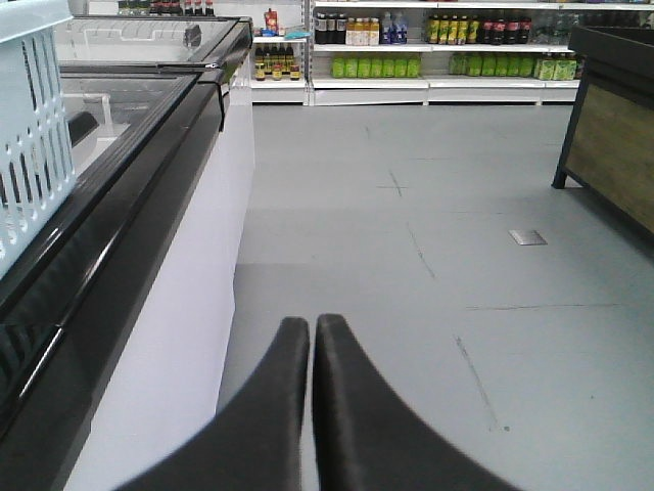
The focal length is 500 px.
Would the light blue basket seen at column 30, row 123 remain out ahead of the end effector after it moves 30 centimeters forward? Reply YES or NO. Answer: NO.
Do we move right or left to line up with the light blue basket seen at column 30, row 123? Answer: left
